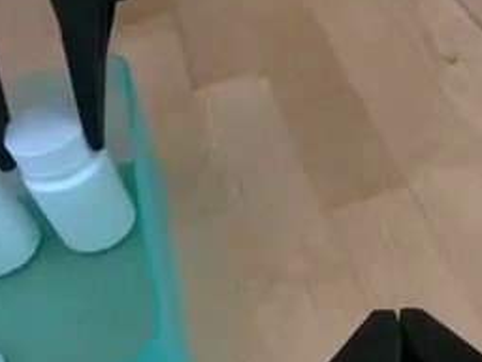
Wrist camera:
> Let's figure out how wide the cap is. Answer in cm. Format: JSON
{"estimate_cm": 3.1}
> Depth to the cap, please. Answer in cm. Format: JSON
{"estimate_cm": 26.6}
